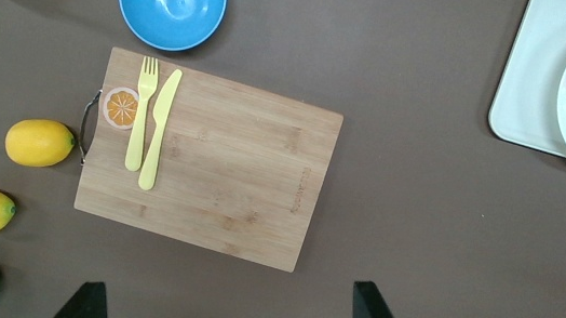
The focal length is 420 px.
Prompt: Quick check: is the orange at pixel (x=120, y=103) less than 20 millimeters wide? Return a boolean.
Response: false

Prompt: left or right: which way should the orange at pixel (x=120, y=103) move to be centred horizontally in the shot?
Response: right

